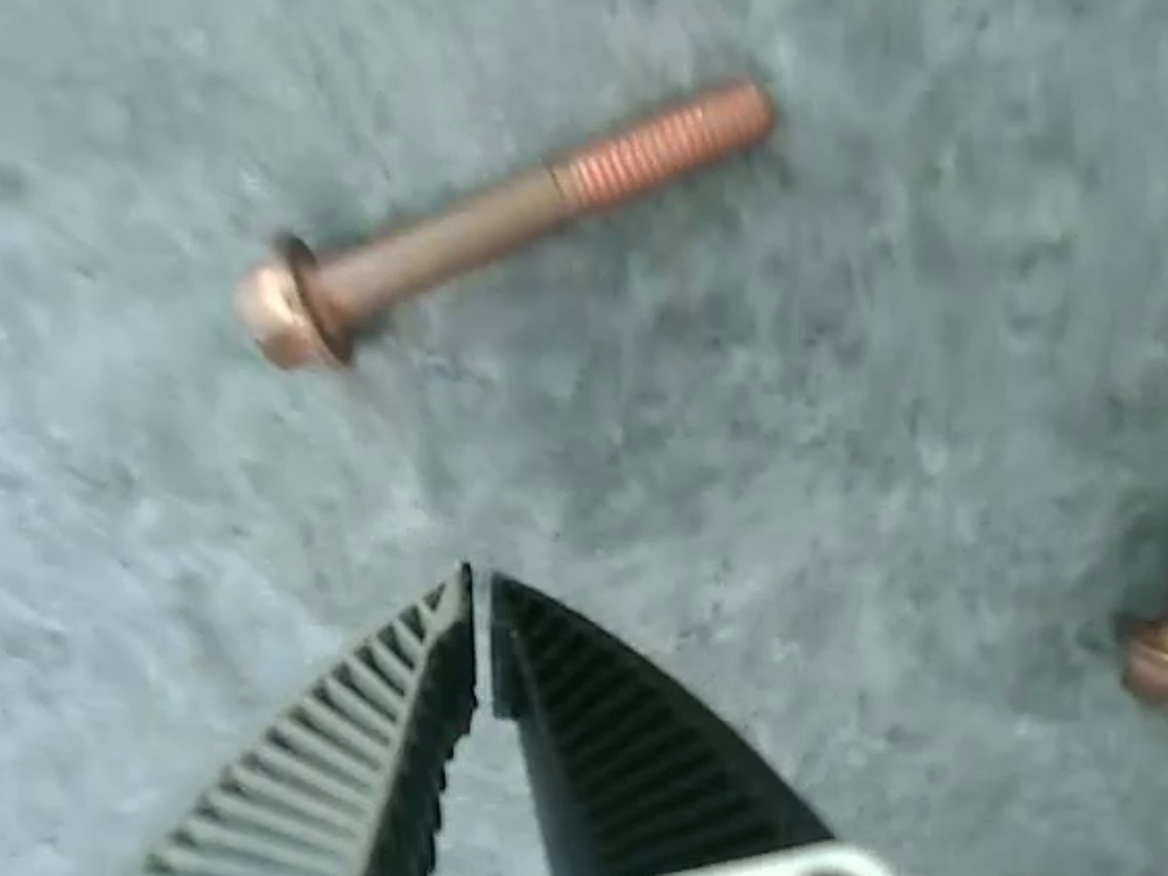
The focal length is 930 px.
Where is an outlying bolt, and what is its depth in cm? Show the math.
Position in the image: (498, 216)
Edges: (244, 322), (734, 154)
Apparent size = √((734 − 244)² + (322 − 154)²) = 518 px
True size ≈ 7.1 cm
Distance = focal length × true size ÷ apparent size = 930 × 7.1 ÷ 518 = 12.7 cm
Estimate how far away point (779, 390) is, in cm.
13.5
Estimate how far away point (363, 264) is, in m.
0.129
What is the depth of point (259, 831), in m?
0.083
